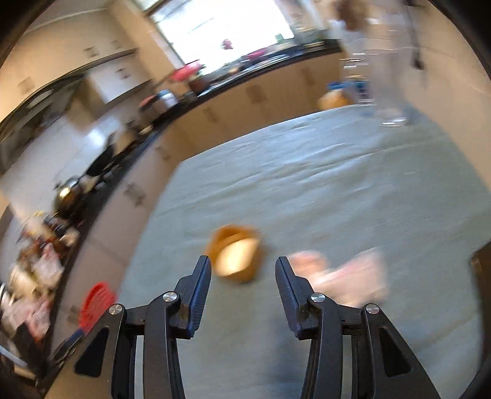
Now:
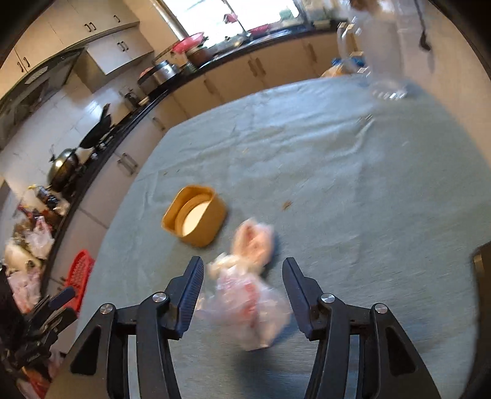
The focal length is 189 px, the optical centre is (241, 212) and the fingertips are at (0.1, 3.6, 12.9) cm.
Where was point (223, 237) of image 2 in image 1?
[265, 271]
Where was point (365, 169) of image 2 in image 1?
[382, 199]
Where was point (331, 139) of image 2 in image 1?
[349, 173]
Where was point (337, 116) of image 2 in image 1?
[350, 149]
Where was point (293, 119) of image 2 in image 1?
[312, 154]
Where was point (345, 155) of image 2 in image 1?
[364, 188]
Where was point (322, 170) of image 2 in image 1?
[346, 204]
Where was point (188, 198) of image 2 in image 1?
[226, 236]
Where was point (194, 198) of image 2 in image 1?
[231, 237]
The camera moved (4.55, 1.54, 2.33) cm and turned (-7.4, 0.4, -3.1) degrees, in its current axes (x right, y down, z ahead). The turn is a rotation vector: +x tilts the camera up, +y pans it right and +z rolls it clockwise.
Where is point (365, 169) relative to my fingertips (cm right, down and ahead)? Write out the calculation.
Match in image 1: (382, 199)
Lens distortion: too large to triangulate
Depth by eye: about 16.6 cm
Right of the camera: about 13.2 cm
Down from the camera: about -4.5 cm
Offset = (right, down, depth) - fingertips = (13.2, -4.5, 16.6) - (0.1, 3.6, 12.9) = (13.1, -8.1, 3.7) cm
Is that point where the fingertips would close? no
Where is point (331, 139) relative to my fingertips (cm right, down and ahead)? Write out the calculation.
Match in image 1: (349, 173)
Lens distortion: too large to triangulate
Depth by eye: about 21.1 cm
Right of the camera: about 11.6 cm
Down from the camera: about -9.4 cm
Offset = (right, down, depth) - fingertips = (11.6, -9.4, 21.1) - (0.1, 3.6, 12.9) = (11.5, -13.0, 8.2) cm
Is that point where the fingertips would close? no
